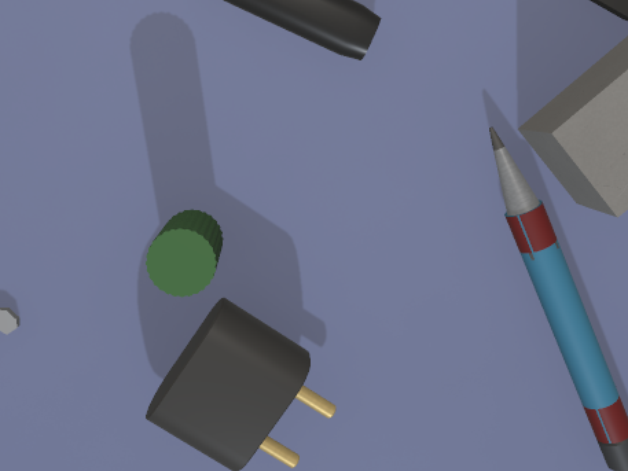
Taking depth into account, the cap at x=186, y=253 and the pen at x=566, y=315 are 111 mm apart.
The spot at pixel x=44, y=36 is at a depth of 194 mm.
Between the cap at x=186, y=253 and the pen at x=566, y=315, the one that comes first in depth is the cap.
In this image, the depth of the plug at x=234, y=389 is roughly 193 mm.
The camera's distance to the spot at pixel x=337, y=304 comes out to 215 mm.
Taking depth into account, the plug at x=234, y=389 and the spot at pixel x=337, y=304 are 42 mm apart.
